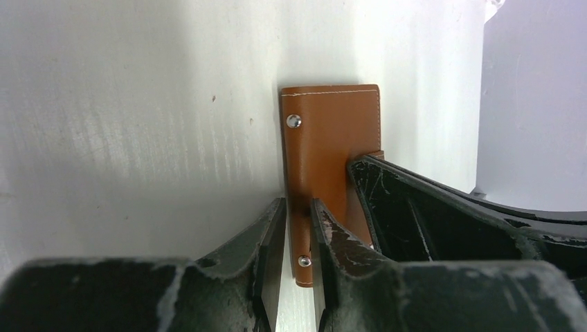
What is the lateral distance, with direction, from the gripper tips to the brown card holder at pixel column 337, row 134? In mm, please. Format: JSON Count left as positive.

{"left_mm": -23}

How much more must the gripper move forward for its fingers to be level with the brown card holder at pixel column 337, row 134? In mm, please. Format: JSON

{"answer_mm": 36}

